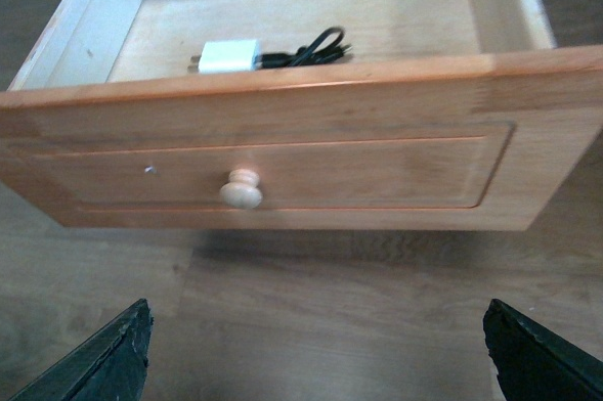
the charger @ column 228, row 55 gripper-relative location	4.9cm left, 1.6cm up, 29.3cm forward.
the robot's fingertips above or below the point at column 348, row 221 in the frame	Below.
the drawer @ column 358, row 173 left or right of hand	Right.
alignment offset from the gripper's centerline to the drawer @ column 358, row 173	4.0cm right, 2.8cm down.
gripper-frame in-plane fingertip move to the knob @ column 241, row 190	2.9cm left, 3.8cm down.
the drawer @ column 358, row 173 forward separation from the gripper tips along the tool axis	14.5cm.
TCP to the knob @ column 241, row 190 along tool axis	14.2cm.
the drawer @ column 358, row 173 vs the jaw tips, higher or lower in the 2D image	Higher.
